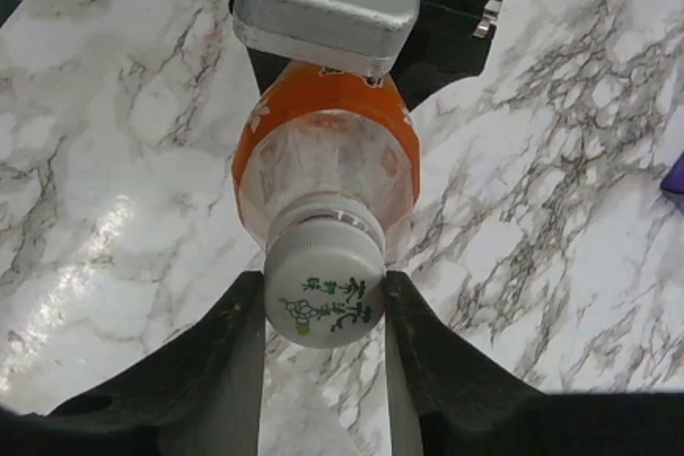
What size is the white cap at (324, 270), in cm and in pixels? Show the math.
Actual span ~ 3.2 cm
Edges: (324, 217), (324, 348)
Span in pixels = 348 - 217 = 131 px
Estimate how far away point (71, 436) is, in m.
0.042
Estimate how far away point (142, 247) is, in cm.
39.4
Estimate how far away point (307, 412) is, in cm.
46.5
